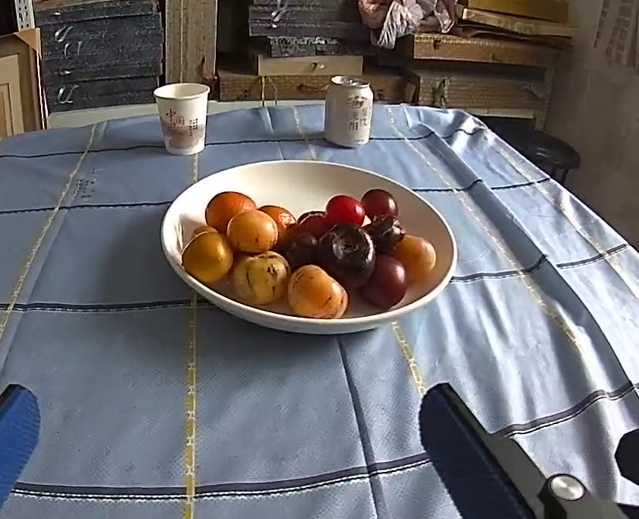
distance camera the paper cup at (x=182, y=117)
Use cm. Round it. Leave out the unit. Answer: 54
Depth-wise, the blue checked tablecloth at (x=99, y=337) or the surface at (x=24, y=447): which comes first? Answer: surface at (x=24, y=447)
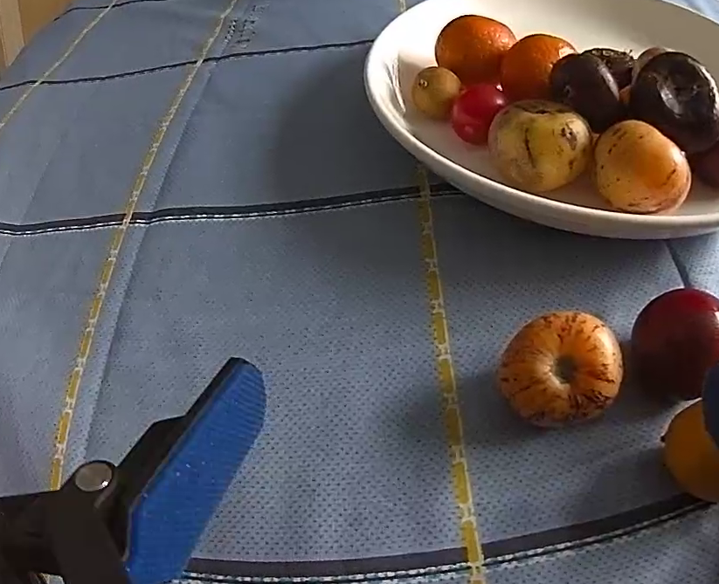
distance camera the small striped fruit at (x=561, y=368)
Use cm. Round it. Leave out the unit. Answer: 16
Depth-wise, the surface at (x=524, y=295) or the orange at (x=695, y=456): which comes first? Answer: orange at (x=695, y=456)
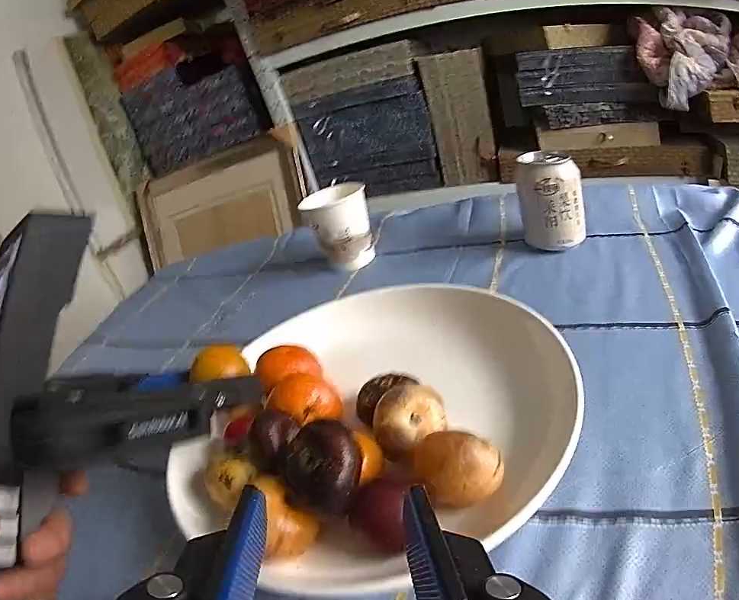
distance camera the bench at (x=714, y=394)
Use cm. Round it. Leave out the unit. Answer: 23
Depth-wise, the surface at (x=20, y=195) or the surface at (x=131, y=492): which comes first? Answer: surface at (x=131, y=492)
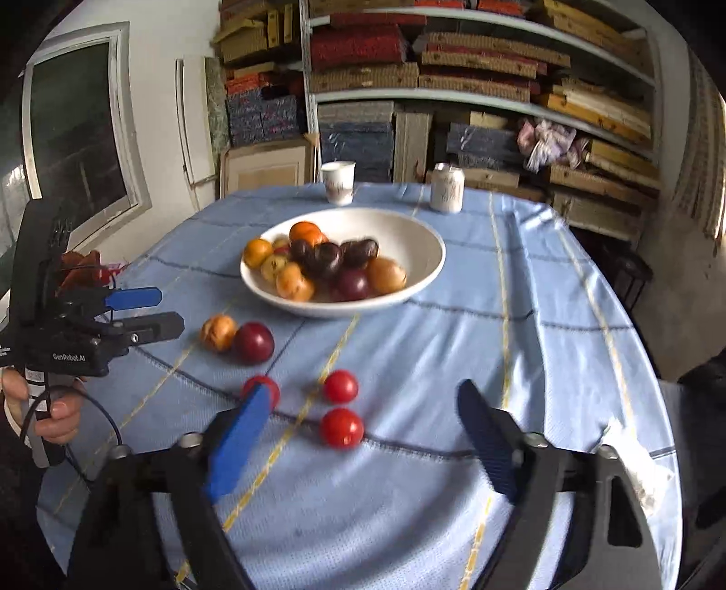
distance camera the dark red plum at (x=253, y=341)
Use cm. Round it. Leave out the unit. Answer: 23
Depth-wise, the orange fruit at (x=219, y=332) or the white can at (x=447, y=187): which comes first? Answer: orange fruit
